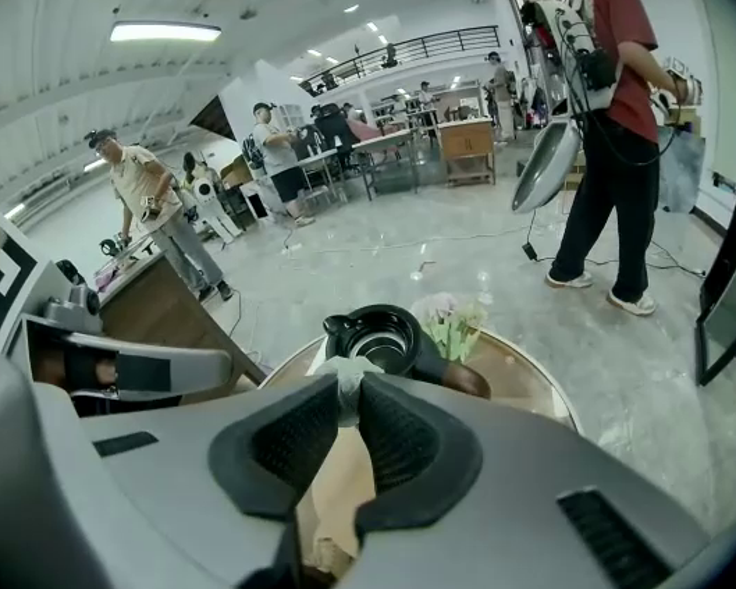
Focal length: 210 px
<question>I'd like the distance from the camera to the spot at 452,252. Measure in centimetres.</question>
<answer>Estimated at 132.3 centimetres.</answer>
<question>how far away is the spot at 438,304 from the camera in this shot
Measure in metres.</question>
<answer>Somewhere near 0.370 metres.</answer>
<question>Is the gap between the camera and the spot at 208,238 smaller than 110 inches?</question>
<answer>No.</answer>
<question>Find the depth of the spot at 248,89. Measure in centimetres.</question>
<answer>I'd say 198.4 centimetres.</answer>
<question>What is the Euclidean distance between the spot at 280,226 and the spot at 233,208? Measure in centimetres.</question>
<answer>roughly 128.8 centimetres</answer>
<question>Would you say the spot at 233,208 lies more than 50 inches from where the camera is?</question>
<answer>Yes.</answer>
